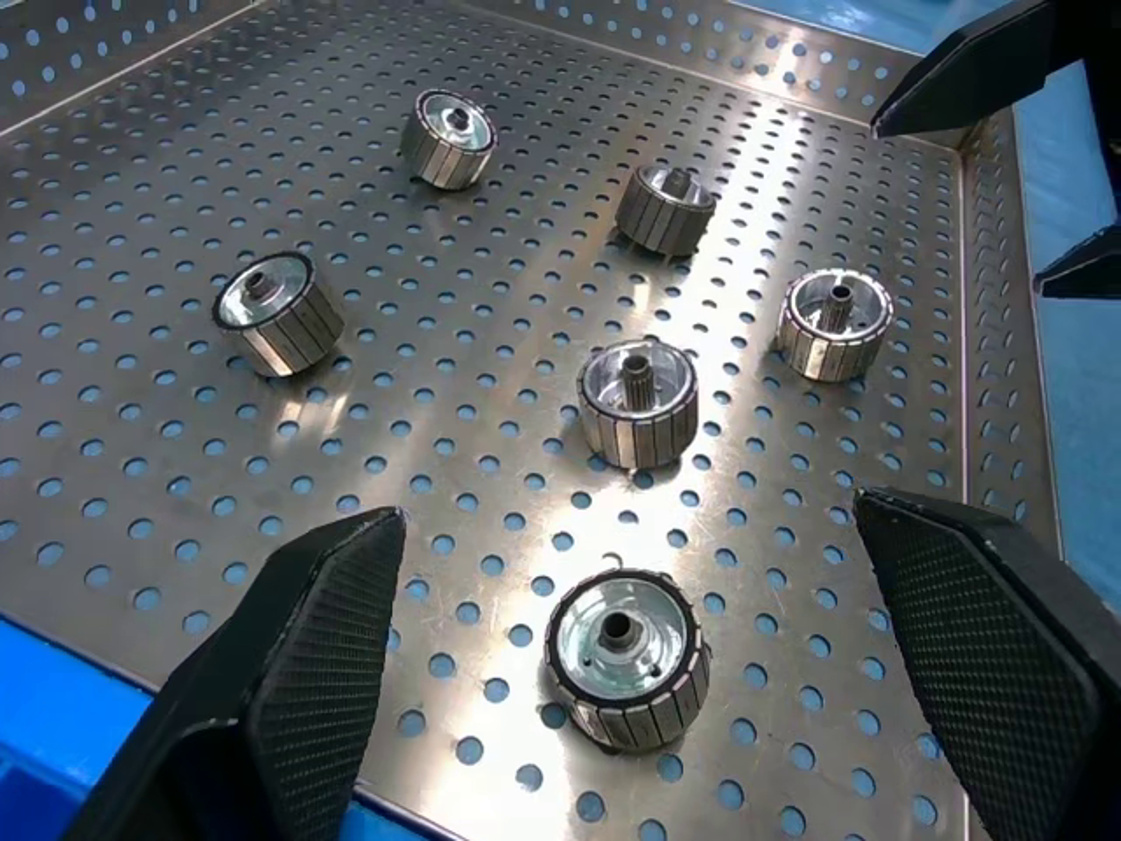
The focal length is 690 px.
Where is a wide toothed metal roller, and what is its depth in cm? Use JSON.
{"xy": [274, 310], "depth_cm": 23.7}
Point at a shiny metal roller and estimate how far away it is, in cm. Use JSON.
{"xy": [624, 643], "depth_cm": 17.9}
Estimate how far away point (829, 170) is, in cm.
37.9
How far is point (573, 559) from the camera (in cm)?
21.8
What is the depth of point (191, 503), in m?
0.22
